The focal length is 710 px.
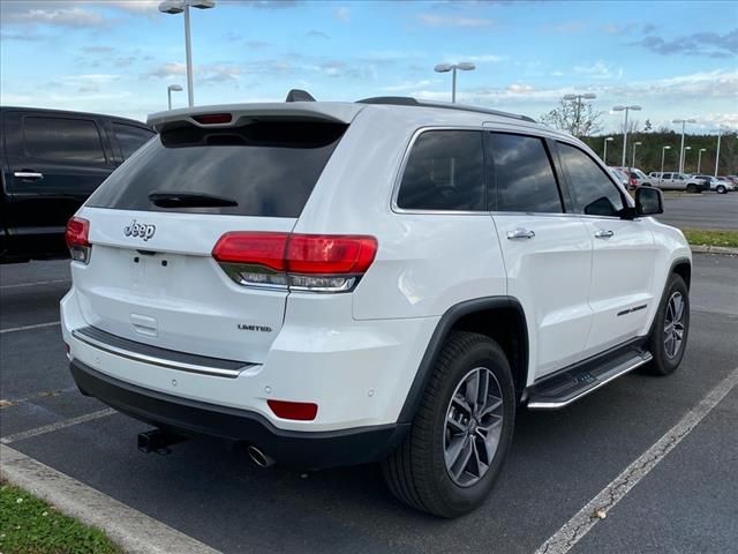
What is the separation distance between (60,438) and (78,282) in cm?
125

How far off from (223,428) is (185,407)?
195 mm

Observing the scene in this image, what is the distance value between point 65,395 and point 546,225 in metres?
3.48

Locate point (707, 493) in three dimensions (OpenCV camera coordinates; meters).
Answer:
(1.66, 1.06, 3.51)

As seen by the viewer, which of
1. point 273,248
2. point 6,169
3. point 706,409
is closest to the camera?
point 273,248

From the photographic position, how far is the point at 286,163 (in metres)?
2.88

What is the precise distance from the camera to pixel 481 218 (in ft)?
10.8

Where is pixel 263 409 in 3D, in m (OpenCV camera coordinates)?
(-0.39, 0.49, 2.67)

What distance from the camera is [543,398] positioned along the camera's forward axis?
3.70 meters

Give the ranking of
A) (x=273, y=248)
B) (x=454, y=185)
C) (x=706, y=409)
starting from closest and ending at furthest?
(x=273, y=248) → (x=454, y=185) → (x=706, y=409)

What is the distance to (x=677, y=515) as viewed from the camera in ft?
10.8

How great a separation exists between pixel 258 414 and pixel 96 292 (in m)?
1.15

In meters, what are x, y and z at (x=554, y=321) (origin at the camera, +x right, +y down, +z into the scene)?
(0.97, 0.23, 3.75)

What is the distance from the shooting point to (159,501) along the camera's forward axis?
3.45 metres

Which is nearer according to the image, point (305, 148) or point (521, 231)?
point (305, 148)

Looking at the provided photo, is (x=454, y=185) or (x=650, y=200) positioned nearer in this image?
(x=454, y=185)

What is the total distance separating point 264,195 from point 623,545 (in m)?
2.09

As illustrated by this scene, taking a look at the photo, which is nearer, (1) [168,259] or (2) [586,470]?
(1) [168,259]

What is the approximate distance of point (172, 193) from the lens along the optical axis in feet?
10.1

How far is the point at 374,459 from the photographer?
9.27 ft

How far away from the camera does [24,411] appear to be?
184 inches

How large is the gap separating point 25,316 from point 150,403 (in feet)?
17.2

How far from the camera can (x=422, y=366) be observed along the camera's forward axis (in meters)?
2.86
